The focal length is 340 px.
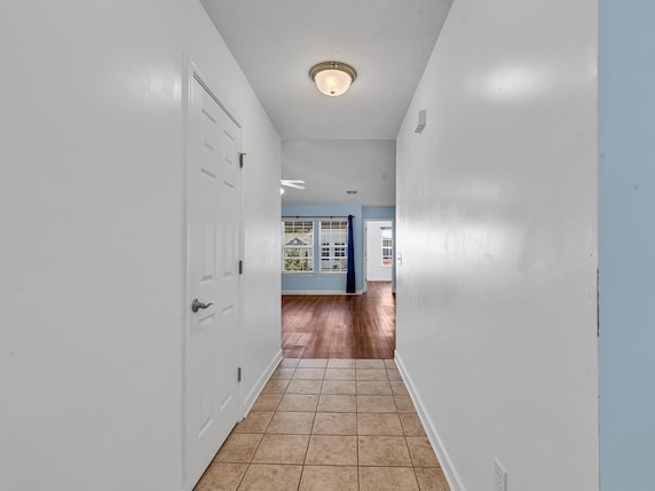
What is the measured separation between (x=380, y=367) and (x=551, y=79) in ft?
9.97

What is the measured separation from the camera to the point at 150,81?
1278mm

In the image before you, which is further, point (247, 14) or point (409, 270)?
point (409, 270)

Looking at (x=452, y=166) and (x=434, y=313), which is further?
(x=434, y=313)

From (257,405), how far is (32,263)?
215 centimetres

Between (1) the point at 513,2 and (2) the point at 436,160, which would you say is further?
(2) the point at 436,160

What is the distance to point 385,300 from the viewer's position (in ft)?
26.7

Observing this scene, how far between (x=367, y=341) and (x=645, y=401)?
12.6 ft

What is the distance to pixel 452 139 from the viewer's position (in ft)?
5.62

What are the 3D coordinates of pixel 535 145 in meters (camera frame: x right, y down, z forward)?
(0.58, -0.28, 0.93)

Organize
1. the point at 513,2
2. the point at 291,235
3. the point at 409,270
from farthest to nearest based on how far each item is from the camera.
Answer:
the point at 291,235
the point at 409,270
the point at 513,2

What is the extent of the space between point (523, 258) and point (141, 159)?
1.31 metres

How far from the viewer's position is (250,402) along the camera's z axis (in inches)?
101

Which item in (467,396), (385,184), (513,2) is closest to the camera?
(513,2)

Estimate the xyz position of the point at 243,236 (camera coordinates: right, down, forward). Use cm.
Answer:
(-59, -7, 243)

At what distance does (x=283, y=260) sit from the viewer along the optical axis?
9271 mm

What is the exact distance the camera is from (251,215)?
266 centimetres

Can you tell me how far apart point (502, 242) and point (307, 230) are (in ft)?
27.1

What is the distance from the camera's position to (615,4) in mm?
679

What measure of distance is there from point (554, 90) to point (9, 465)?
1.52m

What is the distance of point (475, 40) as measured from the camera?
1.41 m

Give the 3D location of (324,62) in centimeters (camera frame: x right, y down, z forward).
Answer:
(-2, -125, 234)

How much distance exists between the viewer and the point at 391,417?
2.40 metres
